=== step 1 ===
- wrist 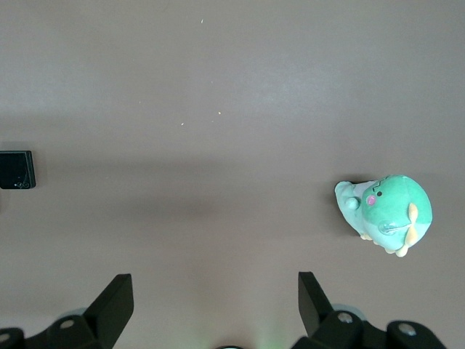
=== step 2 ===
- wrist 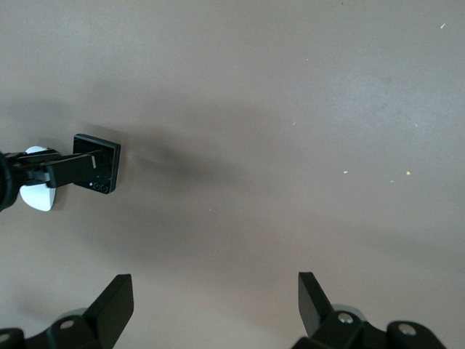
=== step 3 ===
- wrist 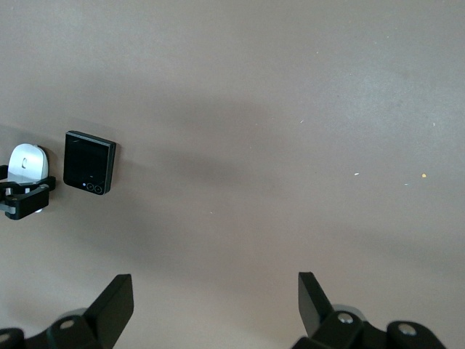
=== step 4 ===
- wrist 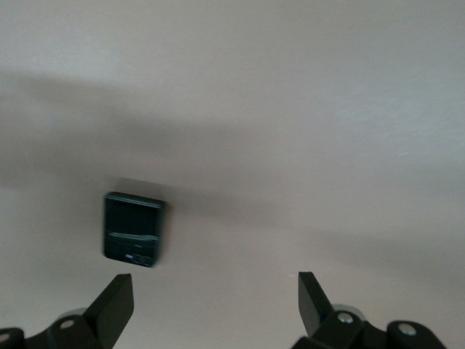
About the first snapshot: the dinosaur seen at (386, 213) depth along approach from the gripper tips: 273 mm
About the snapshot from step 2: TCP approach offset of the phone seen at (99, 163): 279 mm
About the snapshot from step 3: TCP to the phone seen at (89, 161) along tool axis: 257 mm
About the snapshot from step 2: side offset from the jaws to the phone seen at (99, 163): Left: 196 mm
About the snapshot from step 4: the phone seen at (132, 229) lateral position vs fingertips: Left: 109 mm
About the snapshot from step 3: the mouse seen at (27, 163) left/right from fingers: Left: 302 mm
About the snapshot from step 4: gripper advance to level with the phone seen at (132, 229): 170 mm
